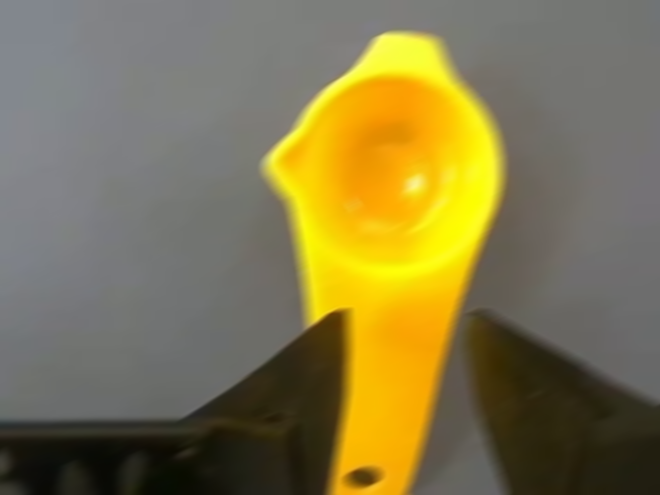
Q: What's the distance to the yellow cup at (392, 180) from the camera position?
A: about 14.0 cm
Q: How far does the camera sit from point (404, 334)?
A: about 13.4 cm
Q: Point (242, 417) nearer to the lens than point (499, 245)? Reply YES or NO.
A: YES
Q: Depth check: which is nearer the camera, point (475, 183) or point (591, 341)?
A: point (475, 183)
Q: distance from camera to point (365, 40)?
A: about 15.2 cm
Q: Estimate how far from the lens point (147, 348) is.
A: about 15.9 cm
